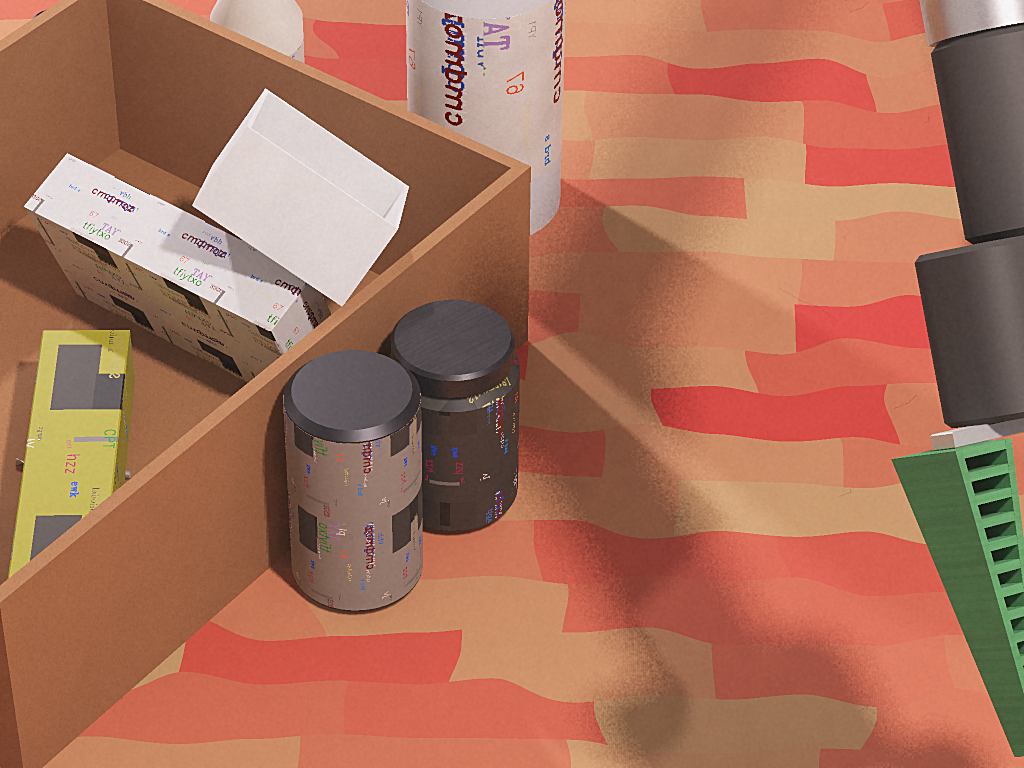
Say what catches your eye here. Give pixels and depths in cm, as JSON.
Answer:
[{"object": "jar", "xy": [463, 410], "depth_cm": 148.9}, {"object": "box", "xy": [172, 270], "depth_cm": 157.0}]

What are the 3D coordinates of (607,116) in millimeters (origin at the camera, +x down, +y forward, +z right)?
(-161, 1820, 57)

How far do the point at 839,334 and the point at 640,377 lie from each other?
11.7 centimetres

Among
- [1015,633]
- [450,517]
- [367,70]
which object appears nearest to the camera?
[1015,633]

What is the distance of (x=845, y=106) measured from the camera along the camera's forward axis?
1830 mm

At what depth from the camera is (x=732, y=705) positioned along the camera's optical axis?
1462mm

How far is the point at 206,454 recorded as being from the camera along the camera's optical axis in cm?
143.4

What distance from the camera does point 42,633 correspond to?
138.0 cm

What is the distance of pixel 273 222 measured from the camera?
4.999 feet

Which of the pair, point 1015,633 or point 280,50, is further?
point 280,50

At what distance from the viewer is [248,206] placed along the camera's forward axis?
152.1cm

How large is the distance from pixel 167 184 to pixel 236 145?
0.26 m

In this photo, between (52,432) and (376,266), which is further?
(376,266)

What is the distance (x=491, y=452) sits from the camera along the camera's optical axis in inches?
59.64

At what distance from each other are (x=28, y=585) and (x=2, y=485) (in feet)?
0.73

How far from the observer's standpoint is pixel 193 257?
157.1cm

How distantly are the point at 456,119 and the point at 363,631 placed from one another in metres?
0.32

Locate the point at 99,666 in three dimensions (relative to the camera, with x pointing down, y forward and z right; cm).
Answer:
(13.4, 143.3, -19.5)
